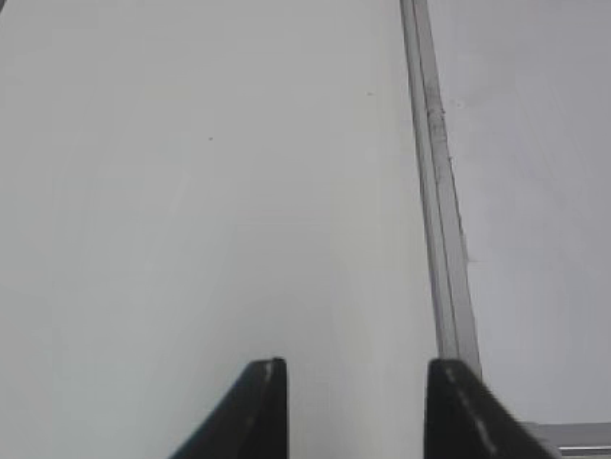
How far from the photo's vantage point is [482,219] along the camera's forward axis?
0.428 meters

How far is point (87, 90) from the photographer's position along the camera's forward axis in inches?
21.52

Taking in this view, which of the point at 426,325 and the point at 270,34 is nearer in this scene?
the point at 426,325

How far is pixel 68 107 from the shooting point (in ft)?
1.757

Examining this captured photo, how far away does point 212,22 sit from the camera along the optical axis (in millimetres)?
584

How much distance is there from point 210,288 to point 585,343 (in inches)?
8.29

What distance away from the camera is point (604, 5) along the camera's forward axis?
54.2cm

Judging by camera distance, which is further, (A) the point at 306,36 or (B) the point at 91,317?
(A) the point at 306,36

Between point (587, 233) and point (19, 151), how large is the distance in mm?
384

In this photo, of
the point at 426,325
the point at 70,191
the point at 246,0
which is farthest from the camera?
the point at 246,0

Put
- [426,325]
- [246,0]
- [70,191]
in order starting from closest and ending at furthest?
[426,325]
[70,191]
[246,0]

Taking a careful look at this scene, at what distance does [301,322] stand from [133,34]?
312mm

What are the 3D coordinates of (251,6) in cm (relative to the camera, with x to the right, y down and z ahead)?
(-4.5, -18.5, 59.3)

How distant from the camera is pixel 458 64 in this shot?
518 mm

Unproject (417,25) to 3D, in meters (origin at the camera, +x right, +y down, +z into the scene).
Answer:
(0.087, -0.159, 0.551)

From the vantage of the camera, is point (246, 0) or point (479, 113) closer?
point (479, 113)

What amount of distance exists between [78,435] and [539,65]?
38.6cm

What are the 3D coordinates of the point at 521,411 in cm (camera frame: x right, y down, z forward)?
(10.8, 9.1, 35.3)

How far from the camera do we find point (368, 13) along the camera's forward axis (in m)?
0.571

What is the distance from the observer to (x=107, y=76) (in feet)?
1.822

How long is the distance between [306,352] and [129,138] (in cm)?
21.8

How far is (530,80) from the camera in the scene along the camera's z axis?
0.499 metres

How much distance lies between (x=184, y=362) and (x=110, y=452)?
58 millimetres
